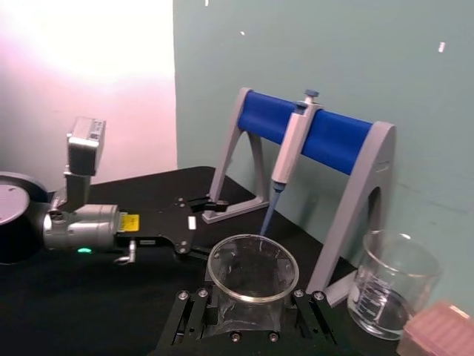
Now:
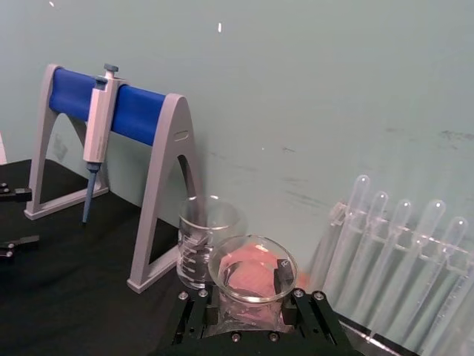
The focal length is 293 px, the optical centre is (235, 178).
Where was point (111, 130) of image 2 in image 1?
[301, 153]
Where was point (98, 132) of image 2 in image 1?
[290, 154]
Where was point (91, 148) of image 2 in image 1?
[282, 169]
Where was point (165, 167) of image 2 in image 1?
[361, 199]
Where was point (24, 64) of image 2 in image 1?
[207, 85]
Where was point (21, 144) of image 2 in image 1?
[192, 151]
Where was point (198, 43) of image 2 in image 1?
[407, 65]
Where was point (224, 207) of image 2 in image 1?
[415, 250]
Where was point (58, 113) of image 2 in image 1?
[243, 130]
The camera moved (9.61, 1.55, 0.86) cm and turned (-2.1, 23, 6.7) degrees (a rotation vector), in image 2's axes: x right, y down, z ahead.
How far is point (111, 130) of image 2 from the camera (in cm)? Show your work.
Same point in image 1: (301, 153)
Lens distortion: small
Corrected for the turn = (301, 153) rotated by (2.1, -23, -6.7) degrees = (178, 142)
Parallax in x = 178 - 111 = 67 px
Pixels from centre = 178 - 235 = -57 px
Depth = (focal length × move right - pixels from centre × move ahead) / parallax = (293 × 9.61 - (-57) × 0.86) / 67 = (2815.73 - (-49.02)) / 67 = 2864.75 / 67 = 42.8 cm
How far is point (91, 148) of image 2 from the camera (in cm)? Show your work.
Same point in image 1: (282, 169)
Lens distortion: small
Corrected for the turn = (282, 169) rotated by (2.1, -23, -6.7) degrees = (161, 159)
Parallax in x = 161 - 91 = 70 px
Pixels from centre = 161 - 235 = -74 px
Depth = (focal length × move right - pixels from centre × move ahead) / parallax = (293 × 9.61 - (-74) × 0.86) / 70 = (2815.73 - (-63.64)) / 70 = 2879.37 / 70 = 41.1 cm
